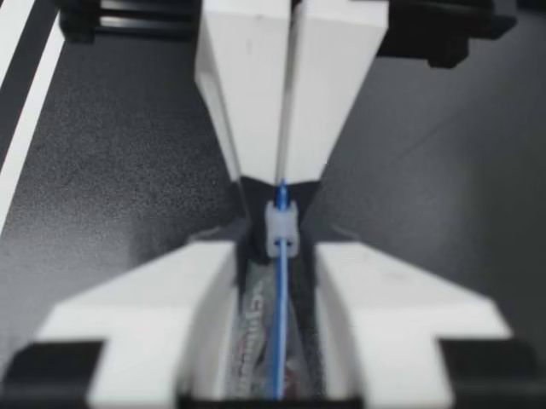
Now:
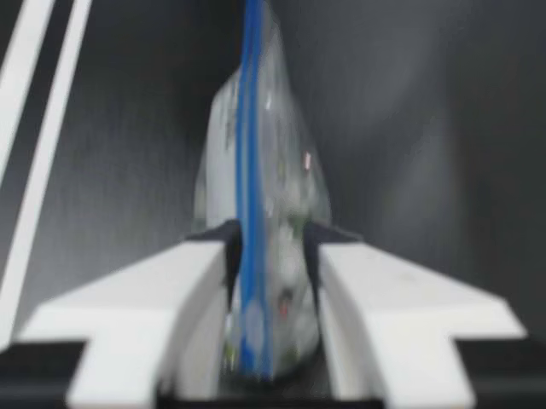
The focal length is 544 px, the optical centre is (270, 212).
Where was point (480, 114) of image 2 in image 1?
[520, 316]
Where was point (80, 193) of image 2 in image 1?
out of view
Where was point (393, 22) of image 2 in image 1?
[418, 178]
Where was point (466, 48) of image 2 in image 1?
[505, 216]
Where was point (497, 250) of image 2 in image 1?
out of view
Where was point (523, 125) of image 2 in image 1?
out of view
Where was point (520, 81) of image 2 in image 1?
out of view
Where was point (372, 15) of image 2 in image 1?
[392, 167]
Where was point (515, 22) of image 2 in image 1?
out of view
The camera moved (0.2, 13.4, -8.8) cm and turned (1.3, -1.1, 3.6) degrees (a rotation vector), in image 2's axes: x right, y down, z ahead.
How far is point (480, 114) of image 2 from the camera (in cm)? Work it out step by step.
Match in image 1: (520, 316)
Lens distortion: small
Without the rotation = (520, 316) rotated by (-1.3, 1.1, -3.6) degrees = (540, 313)
Shift in y = 313 - 114 = 199 px
Pixels from centre = 313 - 212 = 101 px
Depth = (focal length · move down - pixels from centre · move ahead) / shift = (544 · 13.4 - 101 · (-8.8)) / 199 = (7289.6 - (-888.8)) / 199 = 8178.4 / 199 = 41.1 cm
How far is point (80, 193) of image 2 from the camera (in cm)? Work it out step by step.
Match in image 1: out of view, so can't triangulate
Depth ≈ 34.1 cm
